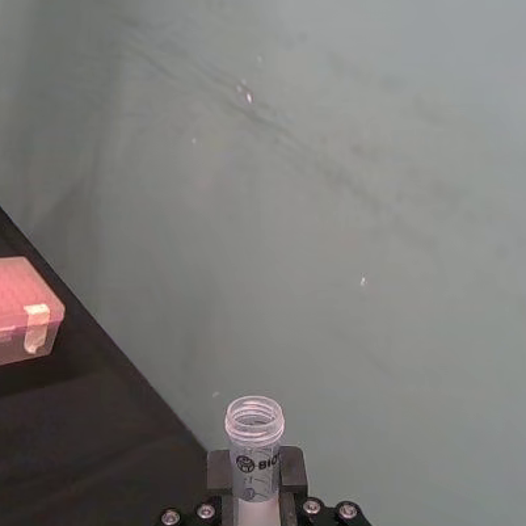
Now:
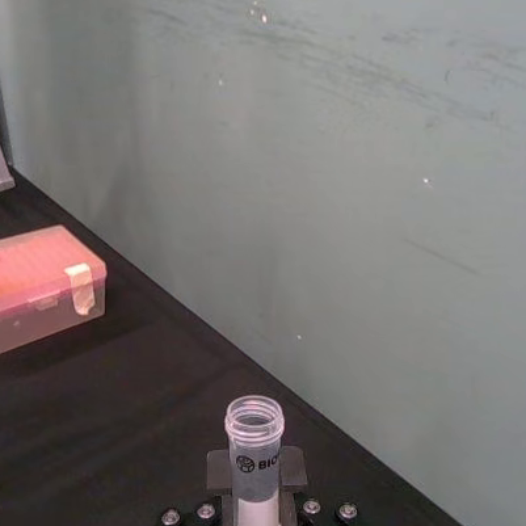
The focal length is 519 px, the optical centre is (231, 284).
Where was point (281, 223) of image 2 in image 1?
[222, 283]
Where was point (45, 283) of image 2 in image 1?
[2, 317]
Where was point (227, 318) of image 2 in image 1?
[148, 358]
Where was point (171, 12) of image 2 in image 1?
[161, 61]
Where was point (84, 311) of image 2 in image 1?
[32, 349]
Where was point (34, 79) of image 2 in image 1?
[3, 76]
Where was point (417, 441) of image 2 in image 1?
hidden
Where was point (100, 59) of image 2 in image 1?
[78, 81]
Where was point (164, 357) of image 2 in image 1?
[102, 409]
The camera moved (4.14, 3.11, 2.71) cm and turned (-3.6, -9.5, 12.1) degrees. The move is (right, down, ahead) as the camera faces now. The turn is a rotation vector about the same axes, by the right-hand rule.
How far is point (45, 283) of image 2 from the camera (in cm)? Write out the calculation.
In image 1: (2, 317)
Lens distortion: small
With the camera's turn undone = (2, 317) rotated by (3.6, 9.5, -12.1) degrees = (107, 319)
Disparity in x = 107 - 45 = 62 px
Pixels from centre = 107 - 231 = -124 px
Depth = (focal length · move right - pixels from centre · move ahead) / disparity = (519 · 4.14 - (-124) · 2.71) / 62 = (2148.66 - (-336.04)) / 62 = 2484.7 / 62 = 40.1 cm
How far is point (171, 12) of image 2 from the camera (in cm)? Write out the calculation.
In image 1: (161, 61)
Lens distortion: small
With the camera's turn undone = (161, 61) rotated by (3.6, 9.5, -12.1) degrees = (197, 36)
Disparity in x = 197 - 171 = 26 px
Pixels from centre = 197 - 231 = -34 px
Depth = (focal length · move right - pixels from centre · move ahead) / disparity = (519 · 4.14 - (-34) · 2.71) / 26 = (2148.66 - (-92.14)) / 26 = 2240.8 / 26 = 86.2 cm
